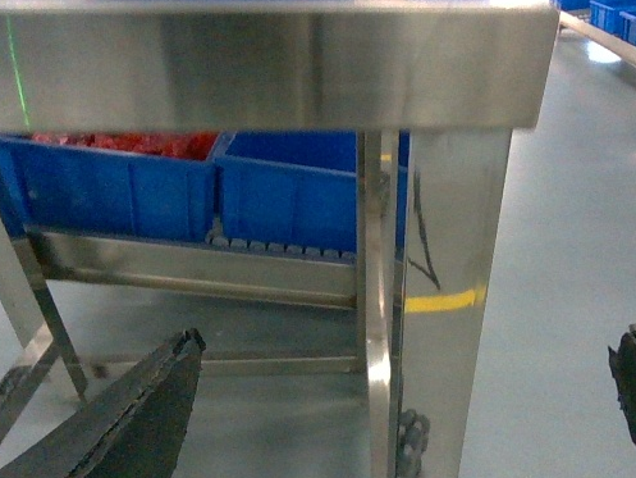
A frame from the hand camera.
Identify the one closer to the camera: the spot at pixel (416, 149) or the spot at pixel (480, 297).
The spot at pixel (416, 149)
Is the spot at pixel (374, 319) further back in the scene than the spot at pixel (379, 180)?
Yes
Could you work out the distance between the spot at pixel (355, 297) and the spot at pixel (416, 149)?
0.790 m
